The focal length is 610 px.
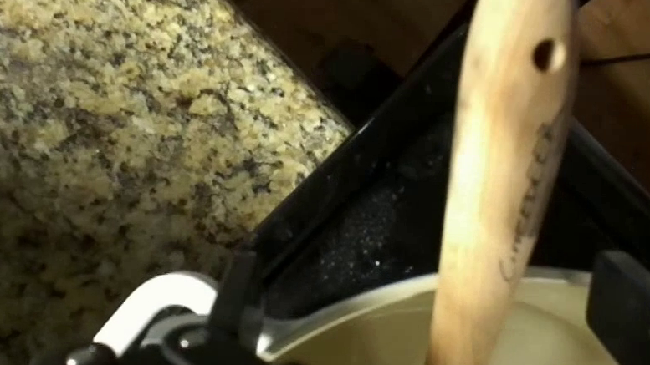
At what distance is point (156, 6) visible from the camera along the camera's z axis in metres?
0.332

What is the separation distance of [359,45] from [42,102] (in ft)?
2.860

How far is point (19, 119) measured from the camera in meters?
0.320

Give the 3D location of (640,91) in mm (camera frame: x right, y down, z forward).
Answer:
(636, -183, 1262)

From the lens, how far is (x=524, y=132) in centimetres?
12.2

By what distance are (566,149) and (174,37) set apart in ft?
0.677

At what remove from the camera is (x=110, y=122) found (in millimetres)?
324

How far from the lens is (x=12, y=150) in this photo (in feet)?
1.045

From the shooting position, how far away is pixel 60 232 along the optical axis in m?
0.317

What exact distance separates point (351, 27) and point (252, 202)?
3.117ft

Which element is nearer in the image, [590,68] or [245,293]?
[245,293]

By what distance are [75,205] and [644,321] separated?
0.273m

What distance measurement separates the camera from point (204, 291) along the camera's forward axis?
0.530ft

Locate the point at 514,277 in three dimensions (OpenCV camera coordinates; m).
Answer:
(0.043, 0.022, 0.139)

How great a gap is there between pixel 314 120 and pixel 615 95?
3.623 ft

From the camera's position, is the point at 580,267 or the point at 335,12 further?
the point at 335,12

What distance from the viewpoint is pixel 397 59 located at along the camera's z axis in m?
1.221

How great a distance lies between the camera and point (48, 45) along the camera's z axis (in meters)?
0.325

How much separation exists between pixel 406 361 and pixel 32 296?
0.198 meters

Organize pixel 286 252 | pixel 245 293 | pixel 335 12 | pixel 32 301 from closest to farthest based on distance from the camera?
pixel 245 293 < pixel 286 252 < pixel 32 301 < pixel 335 12

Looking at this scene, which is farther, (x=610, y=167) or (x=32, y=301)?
(x=32, y=301)

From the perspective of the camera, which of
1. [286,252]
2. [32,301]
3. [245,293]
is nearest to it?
[245,293]

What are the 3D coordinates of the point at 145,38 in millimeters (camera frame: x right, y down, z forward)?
(-95, -77, 330)
